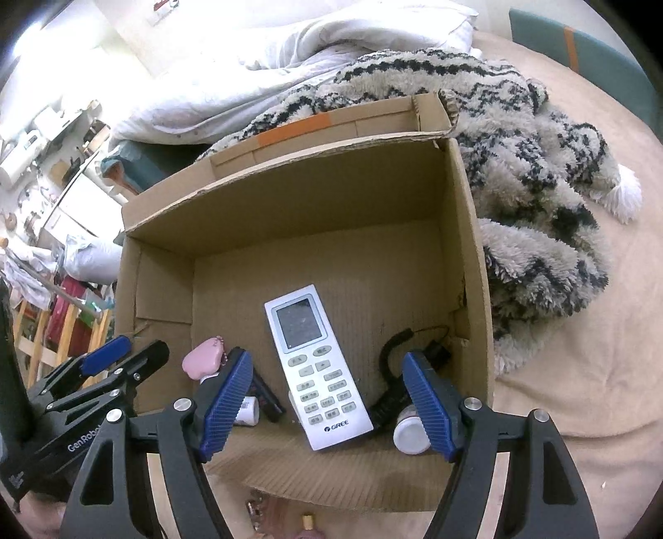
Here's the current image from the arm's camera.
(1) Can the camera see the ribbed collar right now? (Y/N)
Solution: N
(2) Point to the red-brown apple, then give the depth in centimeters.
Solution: I can't answer that: there isn't a red-brown apple in the photo.
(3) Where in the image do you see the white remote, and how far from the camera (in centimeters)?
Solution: 315,365, 17.2 cm
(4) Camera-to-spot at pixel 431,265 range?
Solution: 19.2 cm
